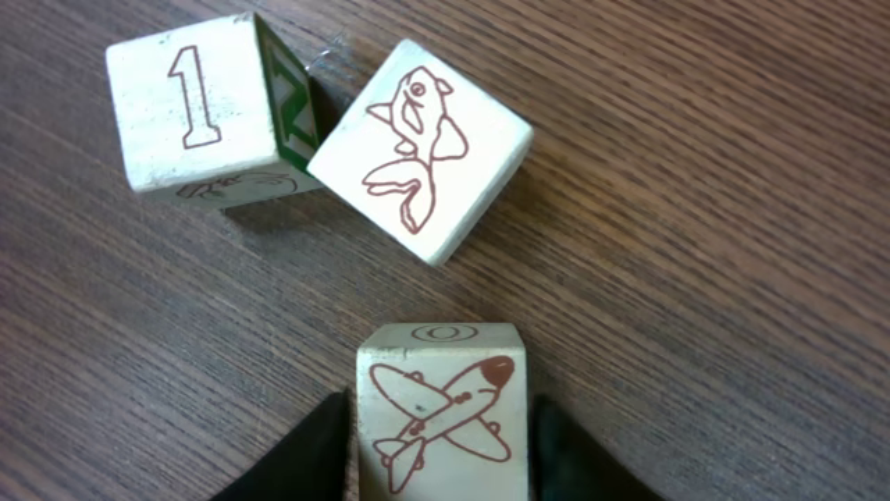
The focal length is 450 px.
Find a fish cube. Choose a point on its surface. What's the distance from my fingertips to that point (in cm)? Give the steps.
Where the fingertips would meet: pixel (439, 414), depth ≈ 9.5 cm
Fish cube: pixel (422, 153), depth ≈ 8.0 cm
Ahead = object depth - fingertip depth = 8.0 - 9.5 = -1.5 cm
Right of the fingertips ≈ -0.3 cm
Down from the fingertips ≈ -5.2 cm
Total distance = √(ahead² + right² + down²) = √((-1.5)² + (-0.3)² + (-5.2)²) = 5.4 cm
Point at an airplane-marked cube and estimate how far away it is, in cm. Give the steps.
Location: (440, 376)
Edge pixels: (358, 412), (526, 412)
Apparent size = 526 - 358 = 168 px
Real size ≈ 2.9 cm
Distance = focal length × real size / apparent size = 450 × 2.9 / 168 = 7.8 cm
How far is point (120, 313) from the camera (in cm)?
11.5
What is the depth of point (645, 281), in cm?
10.6
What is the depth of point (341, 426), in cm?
8.6
